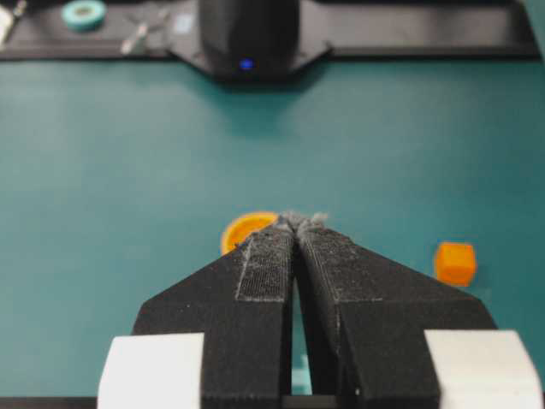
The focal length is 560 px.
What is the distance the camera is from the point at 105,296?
443 mm

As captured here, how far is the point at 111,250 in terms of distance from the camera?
1.554ft

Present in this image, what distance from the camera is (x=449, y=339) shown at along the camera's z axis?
81mm

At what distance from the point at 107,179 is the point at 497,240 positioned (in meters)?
0.362

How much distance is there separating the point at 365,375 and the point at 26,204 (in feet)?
1.606

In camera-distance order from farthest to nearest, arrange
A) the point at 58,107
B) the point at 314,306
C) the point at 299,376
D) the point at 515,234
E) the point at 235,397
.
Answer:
1. the point at 58,107
2. the point at 515,234
3. the point at 299,376
4. the point at 314,306
5. the point at 235,397

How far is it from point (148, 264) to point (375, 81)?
343 millimetres

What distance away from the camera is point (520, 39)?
2.321ft

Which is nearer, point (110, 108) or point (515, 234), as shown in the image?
point (515, 234)

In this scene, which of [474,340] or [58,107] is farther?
[58,107]

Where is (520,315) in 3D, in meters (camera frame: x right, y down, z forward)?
(0.197, 0.088, 0.441)

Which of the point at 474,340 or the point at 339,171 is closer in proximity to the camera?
the point at 474,340

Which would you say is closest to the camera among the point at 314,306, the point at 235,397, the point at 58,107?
the point at 235,397

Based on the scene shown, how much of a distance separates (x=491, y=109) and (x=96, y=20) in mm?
497

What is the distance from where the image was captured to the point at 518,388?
0.254 ft

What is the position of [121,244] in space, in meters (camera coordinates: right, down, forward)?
(-0.130, 0.034, 0.478)

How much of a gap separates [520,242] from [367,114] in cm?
20.8

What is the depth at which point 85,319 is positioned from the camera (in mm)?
429

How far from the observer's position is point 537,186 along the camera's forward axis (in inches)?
21.10

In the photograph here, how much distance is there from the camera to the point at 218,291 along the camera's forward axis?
0.327 feet

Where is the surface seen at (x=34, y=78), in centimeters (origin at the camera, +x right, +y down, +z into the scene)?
(-27.2, -14.4, 63.5)

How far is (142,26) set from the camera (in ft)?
2.339

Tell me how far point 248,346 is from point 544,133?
0.592 meters
